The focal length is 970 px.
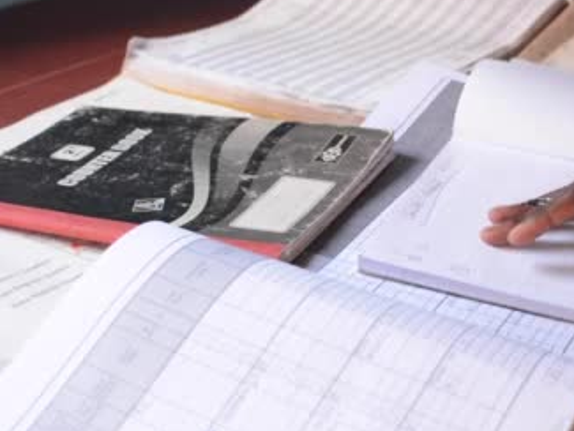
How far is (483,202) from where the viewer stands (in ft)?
2.30

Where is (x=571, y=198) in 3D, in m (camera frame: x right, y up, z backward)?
(0.19, 0.01, -0.64)

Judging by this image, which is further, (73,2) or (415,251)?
(73,2)

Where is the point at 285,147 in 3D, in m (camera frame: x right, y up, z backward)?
(0.00, 0.05, -0.78)

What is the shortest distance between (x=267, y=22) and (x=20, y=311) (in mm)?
573

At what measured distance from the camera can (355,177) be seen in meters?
0.72

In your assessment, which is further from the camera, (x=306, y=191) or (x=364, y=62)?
(x=364, y=62)

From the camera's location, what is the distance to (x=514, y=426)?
1.49 ft

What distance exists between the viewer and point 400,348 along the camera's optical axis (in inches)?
19.7

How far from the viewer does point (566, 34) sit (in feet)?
3.40

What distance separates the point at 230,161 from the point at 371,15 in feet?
1.40

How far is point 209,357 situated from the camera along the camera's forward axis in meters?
0.53

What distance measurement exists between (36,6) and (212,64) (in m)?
0.35

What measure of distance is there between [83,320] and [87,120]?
323 millimetres

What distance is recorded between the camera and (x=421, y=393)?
0.48 meters

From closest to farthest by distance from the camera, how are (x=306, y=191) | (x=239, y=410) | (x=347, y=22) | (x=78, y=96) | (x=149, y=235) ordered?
(x=239, y=410), (x=149, y=235), (x=306, y=191), (x=78, y=96), (x=347, y=22)

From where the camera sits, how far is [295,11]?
3.71 ft

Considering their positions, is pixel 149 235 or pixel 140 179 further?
pixel 140 179

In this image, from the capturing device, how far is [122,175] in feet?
2.48

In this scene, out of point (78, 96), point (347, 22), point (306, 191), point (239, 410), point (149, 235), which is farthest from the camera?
point (347, 22)

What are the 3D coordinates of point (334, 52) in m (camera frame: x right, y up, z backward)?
(0.05, 0.17, -1.01)

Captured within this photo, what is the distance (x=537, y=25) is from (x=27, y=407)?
0.74m

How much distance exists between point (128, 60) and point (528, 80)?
0.40 m
